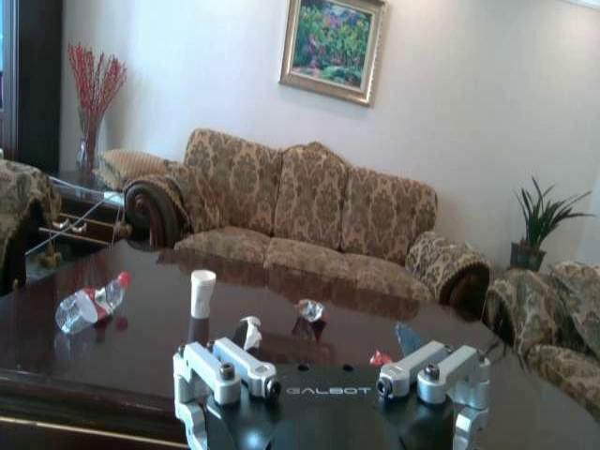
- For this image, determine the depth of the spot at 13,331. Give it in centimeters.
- 69.2 cm.
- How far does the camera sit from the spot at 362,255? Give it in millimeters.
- 2364 mm.
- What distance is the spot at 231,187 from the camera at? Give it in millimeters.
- 2341 mm.
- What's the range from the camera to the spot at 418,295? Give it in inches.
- 73.2 in.
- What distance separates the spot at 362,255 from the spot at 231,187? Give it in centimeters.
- 108.8 cm.
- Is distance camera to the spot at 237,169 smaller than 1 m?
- No.
